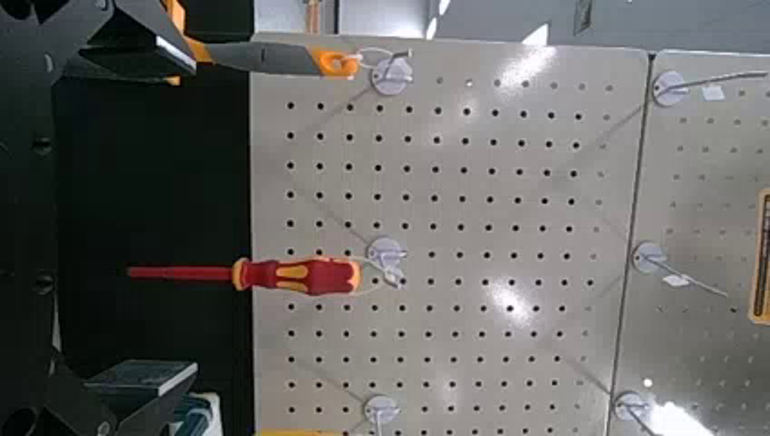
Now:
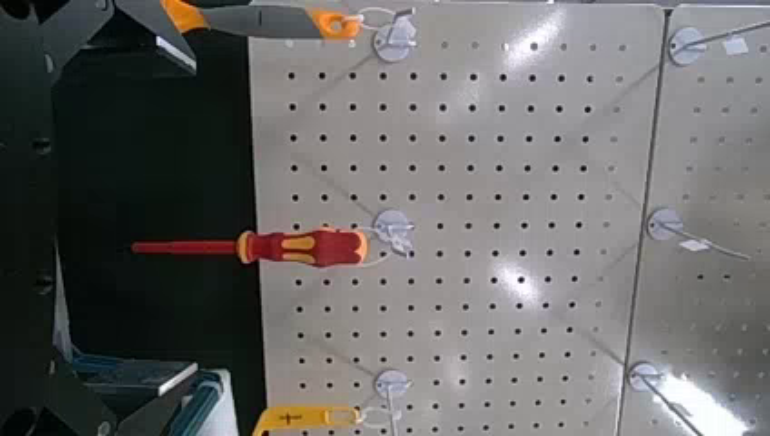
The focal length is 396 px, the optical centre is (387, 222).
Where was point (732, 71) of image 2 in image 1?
[713, 113]
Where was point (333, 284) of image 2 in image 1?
[325, 309]
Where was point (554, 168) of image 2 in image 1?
[544, 200]
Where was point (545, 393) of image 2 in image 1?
[533, 421]
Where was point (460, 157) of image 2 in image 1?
[452, 188]
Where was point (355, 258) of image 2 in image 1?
[347, 288]
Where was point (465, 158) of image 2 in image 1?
[458, 190]
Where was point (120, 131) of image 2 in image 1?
[120, 154]
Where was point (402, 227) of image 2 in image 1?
[394, 255]
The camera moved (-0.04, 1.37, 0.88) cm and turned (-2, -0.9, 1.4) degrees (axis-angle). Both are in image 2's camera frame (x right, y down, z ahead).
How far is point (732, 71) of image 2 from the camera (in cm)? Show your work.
Match in image 1: (713, 113)
Lens distortion: small
With the camera's turn undone = (713, 113) rotated by (2, 0.9, -1.4) degrees = (724, 88)
Parallax in y = 88 - 71 = 17 px
Pixels from centre = 88 - 222 = -134 px
Depth = (focal length × move down - pixels from centre × move ahead) / parallax = (396 × 1.37 - (-134) × 0.88) / 17 = (542.52 - (-117.92)) / 17 = 660.44 / 17 = 38.8 cm
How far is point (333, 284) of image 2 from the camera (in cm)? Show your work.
Match in image 1: (325, 309)
Lens distortion: small
With the camera's turn undone = (325, 309) rotated by (2, 0.9, -1.4) degrees = (334, 296)
Parallax in y = 296 - 284 = 12 px
Pixels from centre = 296 - 222 = 74 px
Depth = (focal length × move down - pixels from centre × move ahead) / parallax = (396 × 1.37 - 74 × 0.88) / 12 = (542.52 - 65.12) / 12 = 477.4 / 12 = 39.8 cm
